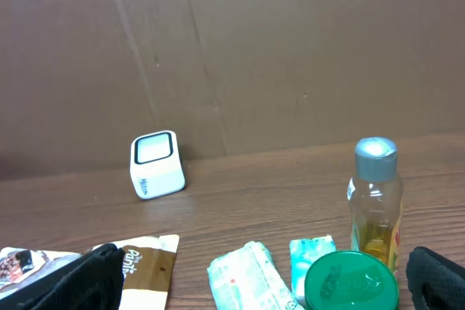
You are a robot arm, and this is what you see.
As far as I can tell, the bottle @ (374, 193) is 21.7 centimeters from the camera.
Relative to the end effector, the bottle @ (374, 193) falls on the right.
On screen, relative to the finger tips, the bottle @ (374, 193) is higher.
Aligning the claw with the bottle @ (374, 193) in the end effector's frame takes 7.8 centimeters right and 4.5 centimeters down.
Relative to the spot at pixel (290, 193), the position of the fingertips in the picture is lower.
